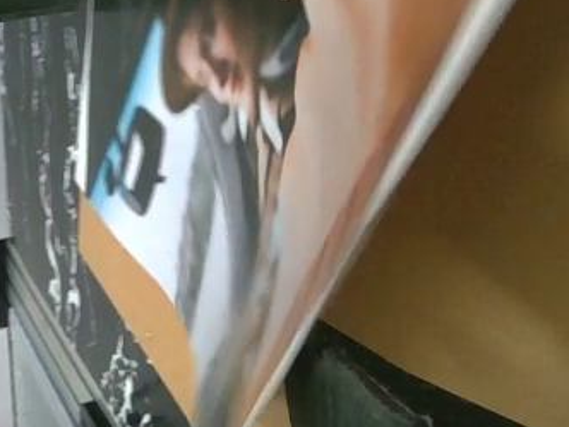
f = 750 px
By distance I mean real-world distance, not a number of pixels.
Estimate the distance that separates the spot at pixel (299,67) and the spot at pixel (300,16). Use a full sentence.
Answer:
Between the spot at pixel (299,67) and the spot at pixel (300,16), the distance is 1.4 centimeters.
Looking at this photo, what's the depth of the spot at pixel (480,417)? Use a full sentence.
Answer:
The spot at pixel (480,417) appears at a camera distance of 9.9 centimeters.
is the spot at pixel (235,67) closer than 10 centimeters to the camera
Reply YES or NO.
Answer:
NO
